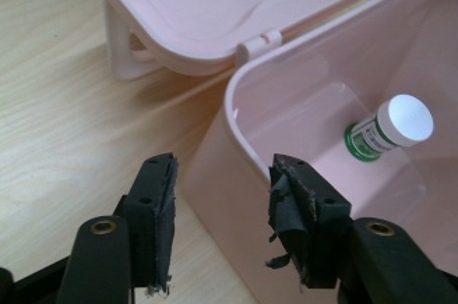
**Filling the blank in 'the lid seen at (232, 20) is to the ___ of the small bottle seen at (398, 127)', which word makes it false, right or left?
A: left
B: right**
B

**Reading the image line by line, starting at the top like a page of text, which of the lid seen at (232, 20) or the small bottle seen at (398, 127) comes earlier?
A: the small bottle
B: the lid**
B

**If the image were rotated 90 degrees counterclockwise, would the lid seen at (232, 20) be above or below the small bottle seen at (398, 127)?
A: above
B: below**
B

